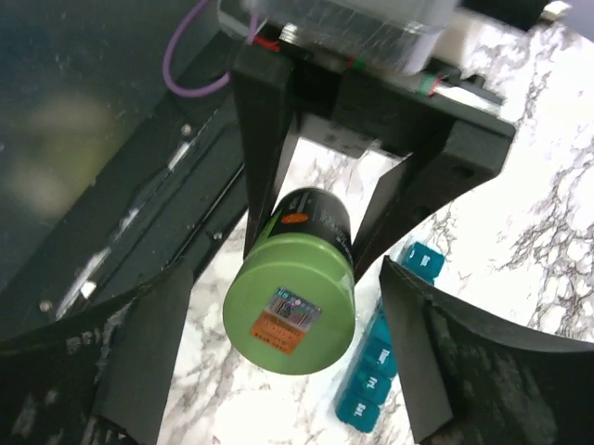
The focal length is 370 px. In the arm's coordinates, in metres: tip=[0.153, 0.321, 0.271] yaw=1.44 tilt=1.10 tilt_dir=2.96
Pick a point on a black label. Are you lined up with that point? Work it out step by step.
Black label: at (314, 212)
Going straight down, the gripper lands at: (284, 272)
Offset right in the picture ≈ 0.016 m
Offset up in the picture ≈ 0.031 m
Picture right, in the arm's axes = (cos(yaw), sin(yaw)) = (cos(1.44), sin(1.44)) = (0.130, 0.991)
Picture up, in the arm's axes = (-sin(yaw), cos(yaw)) = (-0.991, 0.130)
Move = offset right × picture right + offset up × picture up = 0.016 × (0.130, 0.991) + 0.031 × (-0.991, 0.130) = (-0.029, 0.020) m
Target = tip + move = (0.153, 0.321) + (-0.029, 0.020) = (0.124, 0.341) m
Distance to move = √((-0.029)² + 0.020²) = 0.035 m
Lined up (within 0.02 m)? 0.035 ≥ 0.02, so no
